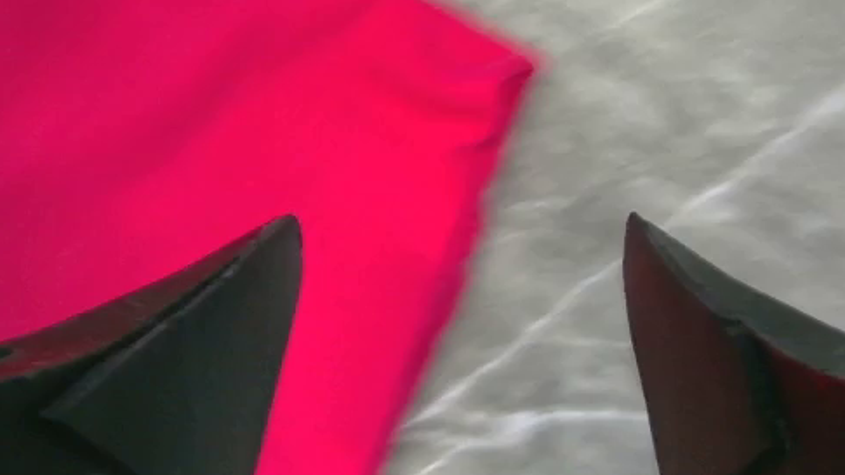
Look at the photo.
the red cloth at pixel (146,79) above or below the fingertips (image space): above
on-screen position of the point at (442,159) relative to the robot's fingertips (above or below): above
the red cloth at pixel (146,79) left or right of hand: left
